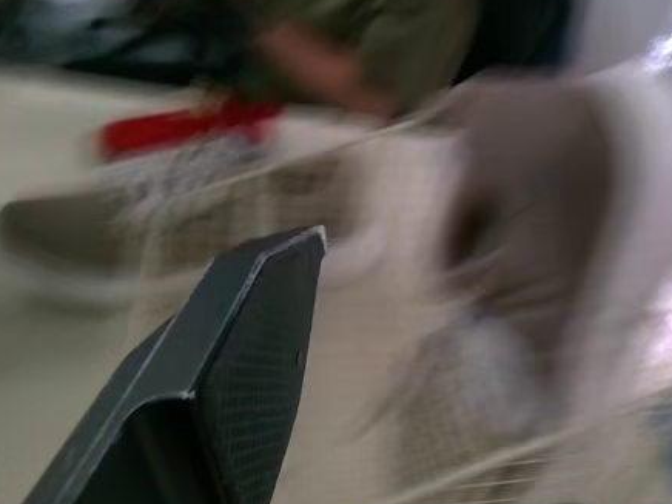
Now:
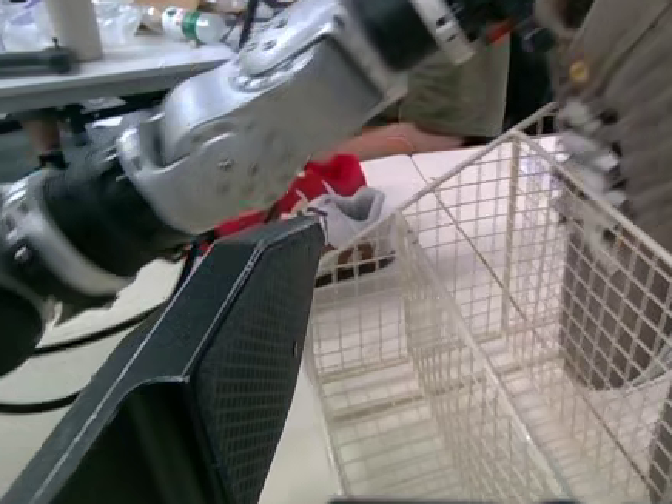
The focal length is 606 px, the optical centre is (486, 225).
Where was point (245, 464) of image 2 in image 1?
on the gripper
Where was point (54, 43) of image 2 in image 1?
out of view
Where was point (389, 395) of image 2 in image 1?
hidden
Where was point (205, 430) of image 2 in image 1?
on the gripper
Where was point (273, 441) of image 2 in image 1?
on the gripper
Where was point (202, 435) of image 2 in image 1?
on the gripper
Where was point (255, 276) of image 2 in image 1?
on the gripper
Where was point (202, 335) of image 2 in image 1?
on the gripper
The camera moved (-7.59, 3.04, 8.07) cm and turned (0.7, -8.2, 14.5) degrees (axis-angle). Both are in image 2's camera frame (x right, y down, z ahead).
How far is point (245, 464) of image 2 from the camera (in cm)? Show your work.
Match in image 1: it moves with the camera, so can't triangulate
Depth ≈ 7.1 cm
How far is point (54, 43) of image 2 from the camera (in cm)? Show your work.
Match in image 1: out of view, so can't triangulate
Depth ≈ 99.2 cm
